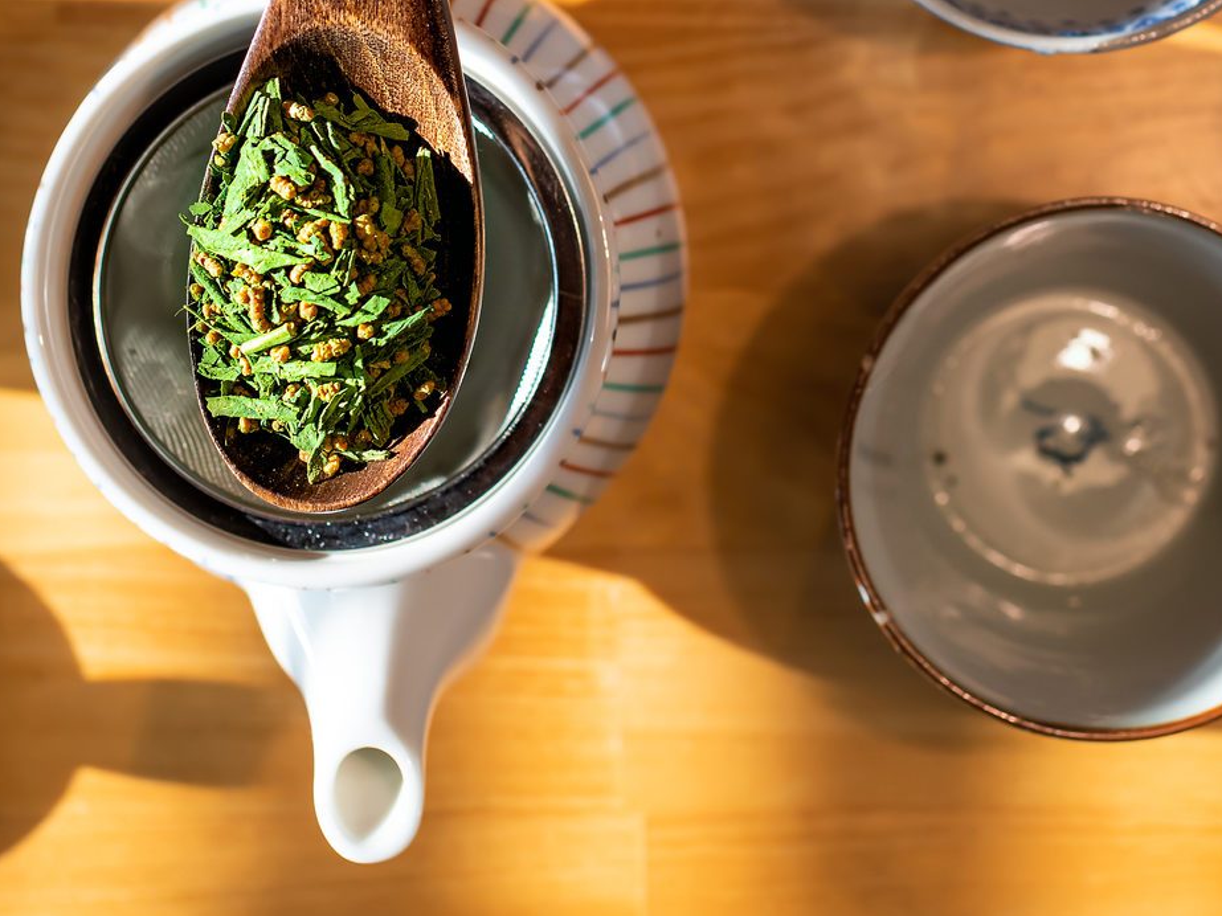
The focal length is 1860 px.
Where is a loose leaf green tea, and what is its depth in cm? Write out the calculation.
Pixel: (315, 277)
Endpoints: (307, 99), (327, 477)
Span in the image = sqrt((327 - 307)^2 + (477 - 99)^2) = 379 px
Actual span ≈ 5.2 cm
Distance = focal length * actual span / span in the image = 1860 * 5.2 / 379 = 25.5 cm
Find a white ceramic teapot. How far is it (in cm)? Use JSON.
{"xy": [509, 399], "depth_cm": 26.9}
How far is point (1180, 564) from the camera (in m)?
0.327
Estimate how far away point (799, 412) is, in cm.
32.7
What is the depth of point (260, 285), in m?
0.257
